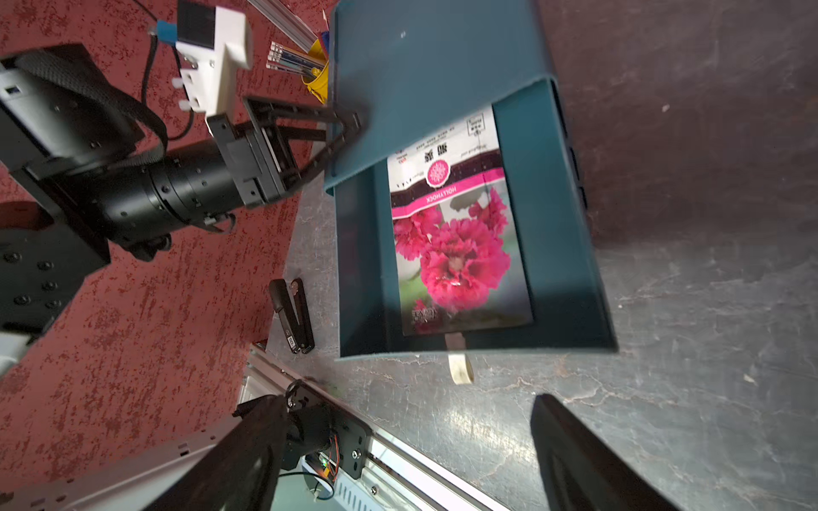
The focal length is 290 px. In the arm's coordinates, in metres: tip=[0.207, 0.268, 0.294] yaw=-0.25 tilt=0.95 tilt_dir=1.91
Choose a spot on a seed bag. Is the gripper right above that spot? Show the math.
Seed bag: pixel (456, 248)
Where the gripper would land: (566, 364)
Offset right in the picture ≈ -0.042 m
Offset up in the picture ≈ 0.091 m
Picture right, in the arm's axes = (cos(yaw), sin(yaw)) = (cos(-0.25), sin(-0.25)) = (0.969, -0.247)
Picture up, in the arm's axes = (-sin(yaw), cos(yaw)) = (0.247, 0.969)
Move = offset right · picture right + offset up · picture up = -0.042 · (0.969, -0.247) + 0.091 · (0.247, 0.969) = (-0.018, 0.099) m
New position = tip + move = (0.207, 0.268) + (-0.018, 0.099) = (0.189, 0.367) m
Distance to move = √((-0.018)² + 0.099²) = 0.101 m
Lined up (within 0.02 m)? 0.101 ≥ 0.02, so no
